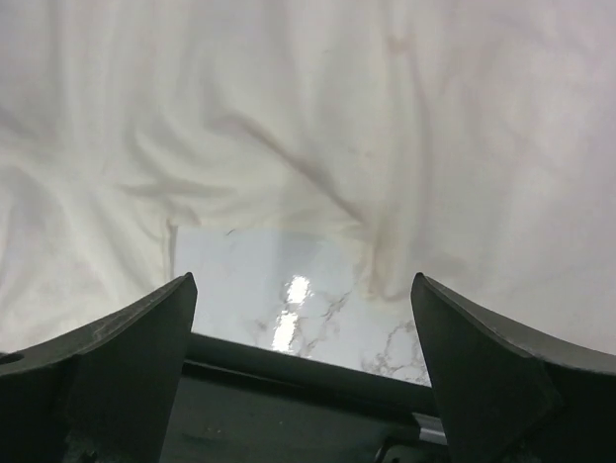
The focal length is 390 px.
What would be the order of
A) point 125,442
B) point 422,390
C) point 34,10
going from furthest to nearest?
point 422,390 > point 34,10 > point 125,442

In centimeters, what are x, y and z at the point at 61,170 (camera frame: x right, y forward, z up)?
(-15.6, 24.3, 3.9)

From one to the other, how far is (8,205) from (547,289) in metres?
0.38

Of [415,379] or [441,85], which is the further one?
[415,379]

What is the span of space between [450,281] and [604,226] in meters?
0.12

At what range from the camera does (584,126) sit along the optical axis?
26.8cm

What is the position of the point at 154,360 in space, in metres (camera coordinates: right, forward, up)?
(-0.044, 0.109, -0.037)

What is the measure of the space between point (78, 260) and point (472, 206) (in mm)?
272

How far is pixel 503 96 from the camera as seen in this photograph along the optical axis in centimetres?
25.9

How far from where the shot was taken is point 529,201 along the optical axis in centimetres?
27.6

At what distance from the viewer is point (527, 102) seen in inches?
10.27

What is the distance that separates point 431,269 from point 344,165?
0.10 m

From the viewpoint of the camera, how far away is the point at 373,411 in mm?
301

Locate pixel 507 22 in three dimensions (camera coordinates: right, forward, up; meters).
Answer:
(0.130, 0.249, 0.136)

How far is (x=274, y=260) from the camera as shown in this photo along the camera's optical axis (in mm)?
267

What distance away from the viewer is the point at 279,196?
259 millimetres

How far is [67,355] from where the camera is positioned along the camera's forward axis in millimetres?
75

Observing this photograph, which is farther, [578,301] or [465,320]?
[578,301]

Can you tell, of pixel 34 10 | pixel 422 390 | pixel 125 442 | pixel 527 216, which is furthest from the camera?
pixel 422 390

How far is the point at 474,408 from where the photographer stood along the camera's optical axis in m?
0.10

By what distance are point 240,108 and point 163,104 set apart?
48mm

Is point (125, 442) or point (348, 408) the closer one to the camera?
point (125, 442)

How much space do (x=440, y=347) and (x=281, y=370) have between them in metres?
0.19
